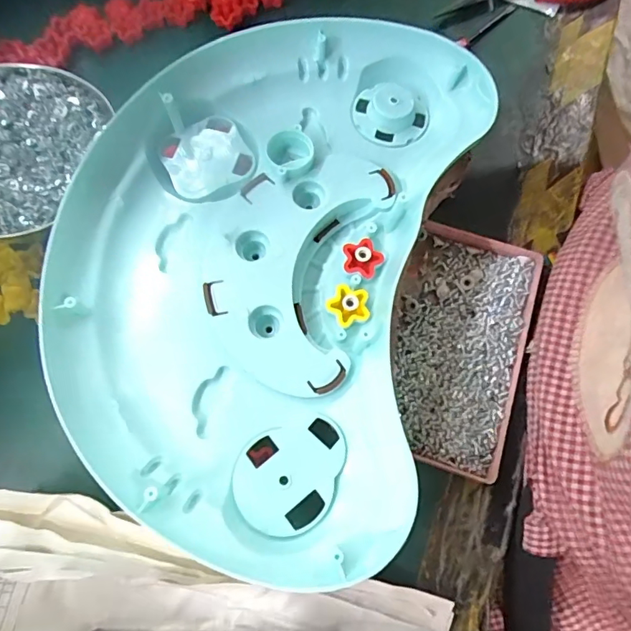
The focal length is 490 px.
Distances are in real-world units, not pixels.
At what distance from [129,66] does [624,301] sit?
15.53 inches

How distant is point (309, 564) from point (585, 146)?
14.62 inches

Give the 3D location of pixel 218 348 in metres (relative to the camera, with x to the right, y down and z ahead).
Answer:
(-0.056, 0.019, 0.284)

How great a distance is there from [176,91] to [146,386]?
0.609 ft

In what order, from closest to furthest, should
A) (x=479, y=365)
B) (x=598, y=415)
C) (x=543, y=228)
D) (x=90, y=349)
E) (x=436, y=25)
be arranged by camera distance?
(x=598, y=415) < (x=90, y=349) < (x=479, y=365) < (x=543, y=228) < (x=436, y=25)

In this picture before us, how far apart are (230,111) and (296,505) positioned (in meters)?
0.251

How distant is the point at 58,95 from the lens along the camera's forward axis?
0.324 metres

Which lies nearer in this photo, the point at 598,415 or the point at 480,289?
the point at 598,415

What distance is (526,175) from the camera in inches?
14.97

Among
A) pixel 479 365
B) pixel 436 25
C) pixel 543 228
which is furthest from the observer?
pixel 436 25

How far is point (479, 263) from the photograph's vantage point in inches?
13.73

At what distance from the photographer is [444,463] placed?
302mm

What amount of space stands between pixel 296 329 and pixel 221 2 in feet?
0.950

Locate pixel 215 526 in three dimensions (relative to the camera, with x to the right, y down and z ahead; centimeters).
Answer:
(-5.0, 10.6, 24.8)

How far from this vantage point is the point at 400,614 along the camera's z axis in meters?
0.280

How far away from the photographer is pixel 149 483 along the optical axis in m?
0.251

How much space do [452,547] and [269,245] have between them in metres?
0.215

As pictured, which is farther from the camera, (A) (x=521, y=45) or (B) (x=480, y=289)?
(A) (x=521, y=45)

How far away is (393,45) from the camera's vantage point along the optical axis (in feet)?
1.071

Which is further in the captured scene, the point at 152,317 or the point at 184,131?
the point at 184,131

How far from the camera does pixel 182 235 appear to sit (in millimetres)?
306

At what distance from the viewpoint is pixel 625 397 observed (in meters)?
0.208

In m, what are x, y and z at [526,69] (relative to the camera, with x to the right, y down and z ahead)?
(0.185, -0.216, 0.424)
